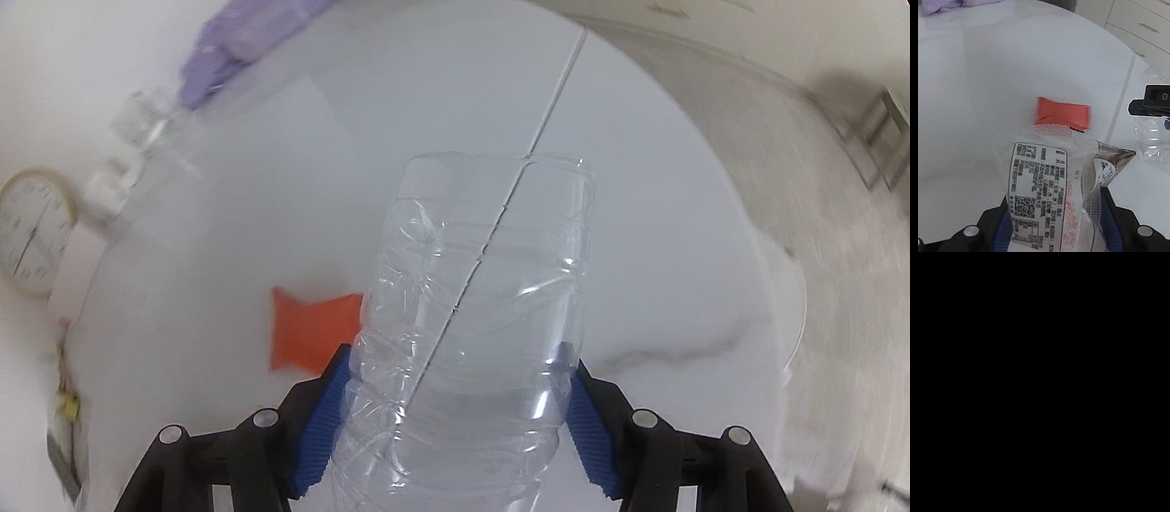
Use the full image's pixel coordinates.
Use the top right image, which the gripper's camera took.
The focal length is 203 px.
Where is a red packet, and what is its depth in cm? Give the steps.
Pixel: (1063, 113)
Opposite edges: (1036, 110), (1089, 118)
Apparent span = sqrt((1089 - 1036)**2 + (118 - 110)**2) = 54 px
Real span ~ 7.9 cm
Depth = focal length * real span / apparent span = 203 * 7.9 / 54 = 29.7 cm
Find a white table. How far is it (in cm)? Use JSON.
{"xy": [928, 115], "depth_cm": 25.6}
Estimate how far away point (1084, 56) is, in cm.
40.7
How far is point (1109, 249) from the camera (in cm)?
8.2
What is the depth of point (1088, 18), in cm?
164.1
